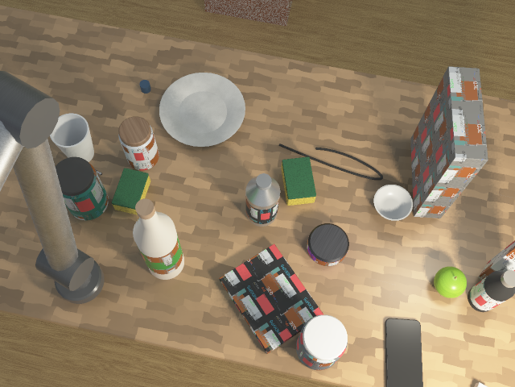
From the viewpoint of this photo, the bottle at (x=492, y=290) is 1.14m away.
Along the camera's viewing axis, the jar at (x=81, y=189) is 1.18m out.
Seen from the camera, the point at (x=179, y=127) lies at a depth of 1.39m.
Along the camera's viewing axis, the point at (x=323, y=135) is 1.40m out.
Subtracting the depth of the point at (x=423, y=116) from that of the point at (x=334, y=41) gives 1.12m.
Along the camera's viewing axis, the point at (x=257, y=206) is 1.21m out.
The point at (x=217, y=113) appears at a camera distance of 1.41m.
The segment joining the jar at (x=81, y=189) and the bottle at (x=492, y=290) has a length of 0.80m.
